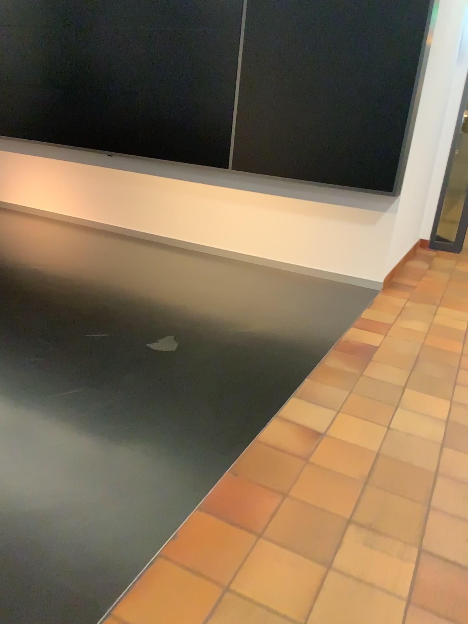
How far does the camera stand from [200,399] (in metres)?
2.60

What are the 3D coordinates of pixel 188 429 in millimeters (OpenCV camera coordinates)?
(-205, 560, 2338)

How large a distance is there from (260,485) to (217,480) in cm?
17

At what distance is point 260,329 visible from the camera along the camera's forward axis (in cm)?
358

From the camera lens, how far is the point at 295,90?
14.3 feet

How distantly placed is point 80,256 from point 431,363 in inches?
127

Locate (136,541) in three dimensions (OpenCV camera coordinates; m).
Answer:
(-0.32, 0.77, 1.69)

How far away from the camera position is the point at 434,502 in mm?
2023

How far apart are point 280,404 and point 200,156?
3102mm

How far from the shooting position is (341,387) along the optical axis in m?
2.87

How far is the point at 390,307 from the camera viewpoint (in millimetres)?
4230

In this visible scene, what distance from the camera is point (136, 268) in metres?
4.66

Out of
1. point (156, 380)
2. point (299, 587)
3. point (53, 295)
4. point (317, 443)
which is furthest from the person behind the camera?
point (53, 295)

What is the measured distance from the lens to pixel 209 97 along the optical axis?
15.6ft

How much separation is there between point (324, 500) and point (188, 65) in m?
4.14

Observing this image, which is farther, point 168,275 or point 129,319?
point 168,275

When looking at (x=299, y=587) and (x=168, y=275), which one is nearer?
(x=299, y=587)

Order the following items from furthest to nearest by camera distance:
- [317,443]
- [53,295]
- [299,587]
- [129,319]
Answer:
1. [53,295]
2. [129,319]
3. [317,443]
4. [299,587]

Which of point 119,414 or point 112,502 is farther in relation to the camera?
point 119,414

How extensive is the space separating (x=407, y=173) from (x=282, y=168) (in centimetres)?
106

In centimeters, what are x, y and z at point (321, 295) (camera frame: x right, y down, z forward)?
(76, -9, 441)

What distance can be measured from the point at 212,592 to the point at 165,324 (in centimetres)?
212

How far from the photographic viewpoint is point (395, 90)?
4023 millimetres
